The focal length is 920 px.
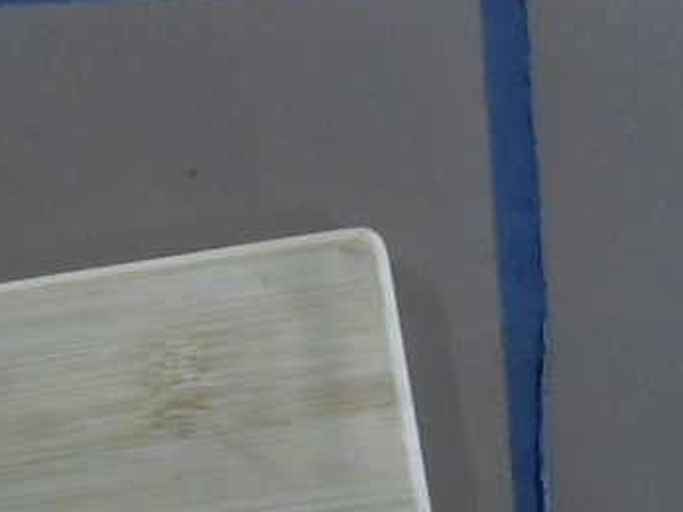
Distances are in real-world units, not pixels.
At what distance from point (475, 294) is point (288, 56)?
6.3 cm

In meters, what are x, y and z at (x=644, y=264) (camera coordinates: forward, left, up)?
(0.192, -0.062, -0.002)

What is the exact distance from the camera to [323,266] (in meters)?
0.174

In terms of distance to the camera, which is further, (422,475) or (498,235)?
(498,235)

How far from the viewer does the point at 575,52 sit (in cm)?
19.8

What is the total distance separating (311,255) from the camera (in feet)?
0.570

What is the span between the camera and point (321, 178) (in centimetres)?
19.1

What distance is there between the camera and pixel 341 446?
0.169 metres

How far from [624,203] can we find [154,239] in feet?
0.318

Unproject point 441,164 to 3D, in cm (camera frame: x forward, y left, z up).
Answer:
(19.3, -2.1, 1.9)

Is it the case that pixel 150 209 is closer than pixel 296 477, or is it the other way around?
pixel 296 477

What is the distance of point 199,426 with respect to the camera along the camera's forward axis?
0.168 metres

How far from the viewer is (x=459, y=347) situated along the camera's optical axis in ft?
0.616

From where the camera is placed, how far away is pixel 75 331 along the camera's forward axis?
0.170 metres

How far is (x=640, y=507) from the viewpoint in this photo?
0.606ft

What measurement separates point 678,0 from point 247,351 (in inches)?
4.58

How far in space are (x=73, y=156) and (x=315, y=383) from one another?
0.070 m

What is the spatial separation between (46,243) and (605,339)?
116 millimetres

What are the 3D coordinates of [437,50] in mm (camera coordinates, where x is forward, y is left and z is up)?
(197, -20, 43)

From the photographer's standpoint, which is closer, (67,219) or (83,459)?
(83,459)

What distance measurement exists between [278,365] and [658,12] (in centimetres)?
10.9
